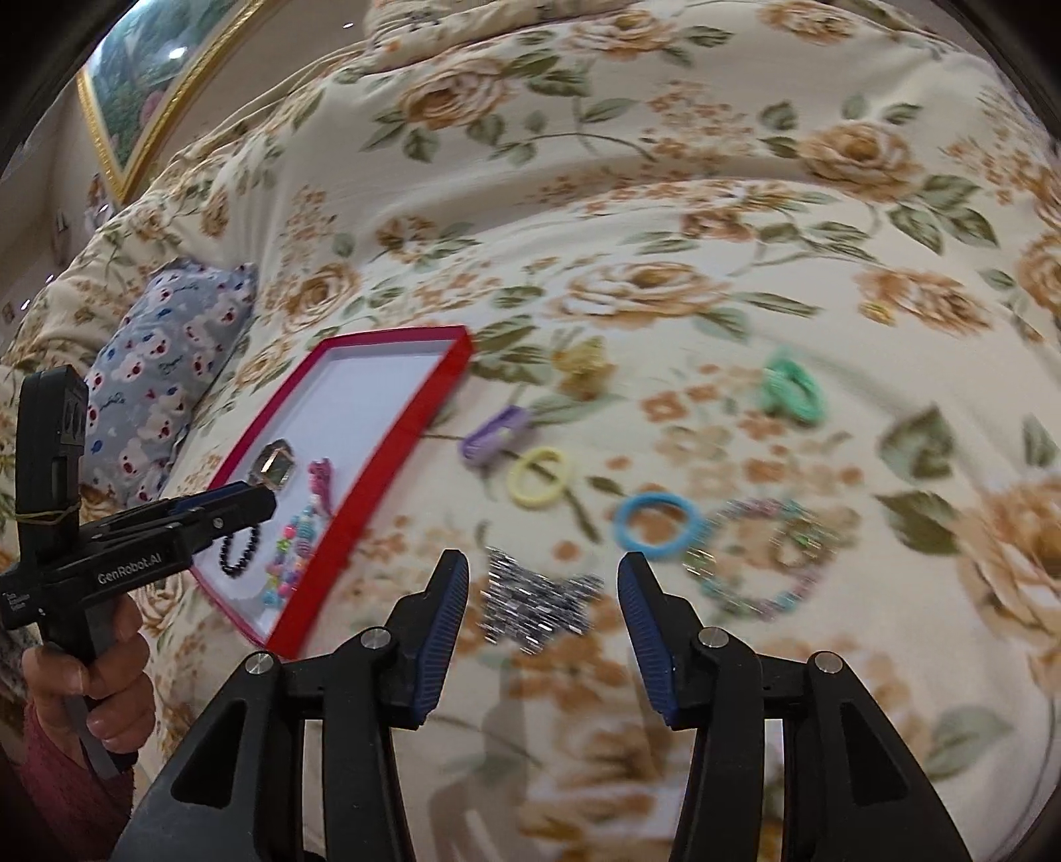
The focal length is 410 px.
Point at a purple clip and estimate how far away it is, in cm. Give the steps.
Location: (494, 431)
Opposite edges: (464, 460), (529, 411)
Size in the image = √((529 − 464)² + (460 − 411)²) = 81 px
Physical size ≈ 4.9 cm
Distance from the camera = focal length × physical size ÷ size in the image = 410 × 4.9 ÷ 81 = 24.8 cm
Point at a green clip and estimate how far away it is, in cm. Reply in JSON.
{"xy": [792, 388], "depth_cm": 19.6}
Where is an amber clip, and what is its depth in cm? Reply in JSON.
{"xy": [583, 365], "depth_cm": 25.1}
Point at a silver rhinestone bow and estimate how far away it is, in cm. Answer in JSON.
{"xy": [537, 601], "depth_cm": 17.2}
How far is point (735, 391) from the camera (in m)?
0.218
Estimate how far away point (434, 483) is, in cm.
24.7
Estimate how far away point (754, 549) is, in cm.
15.6
